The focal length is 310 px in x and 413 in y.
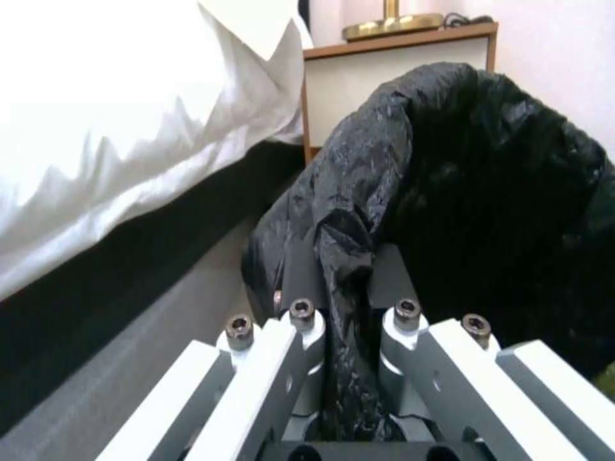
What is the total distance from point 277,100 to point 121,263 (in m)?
0.357

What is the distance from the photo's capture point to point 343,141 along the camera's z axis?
0.137 meters

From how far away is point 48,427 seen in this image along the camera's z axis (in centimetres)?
32.9

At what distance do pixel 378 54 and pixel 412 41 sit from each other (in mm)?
68

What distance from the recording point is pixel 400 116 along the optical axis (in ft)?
0.451

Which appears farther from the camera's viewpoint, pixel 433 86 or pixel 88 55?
pixel 88 55

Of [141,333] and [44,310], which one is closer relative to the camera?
[44,310]

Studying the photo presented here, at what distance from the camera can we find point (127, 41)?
34.7 centimetres

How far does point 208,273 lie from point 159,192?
247 millimetres

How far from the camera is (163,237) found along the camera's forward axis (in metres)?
0.461

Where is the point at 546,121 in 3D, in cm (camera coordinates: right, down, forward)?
(12.6, -4.5, 16.6)

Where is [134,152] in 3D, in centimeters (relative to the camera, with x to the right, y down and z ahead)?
(-19.4, -6.8, 35.0)

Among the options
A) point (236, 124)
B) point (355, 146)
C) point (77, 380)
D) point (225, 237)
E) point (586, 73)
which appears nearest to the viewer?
point (355, 146)

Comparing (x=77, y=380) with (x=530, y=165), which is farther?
(x=77, y=380)

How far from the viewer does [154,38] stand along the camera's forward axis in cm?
37.9

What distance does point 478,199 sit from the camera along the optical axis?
0.602 ft

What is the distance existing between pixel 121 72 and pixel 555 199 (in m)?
0.394

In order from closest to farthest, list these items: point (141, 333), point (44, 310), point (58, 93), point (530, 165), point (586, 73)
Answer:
point (530, 165) < point (58, 93) < point (44, 310) < point (141, 333) < point (586, 73)

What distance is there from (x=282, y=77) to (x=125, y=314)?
39.9 cm

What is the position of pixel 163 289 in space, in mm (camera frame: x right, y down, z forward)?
(-226, 64, 486)

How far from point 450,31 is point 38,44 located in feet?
1.985

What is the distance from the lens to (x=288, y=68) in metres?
0.582

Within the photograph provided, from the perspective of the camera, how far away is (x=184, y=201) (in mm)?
490
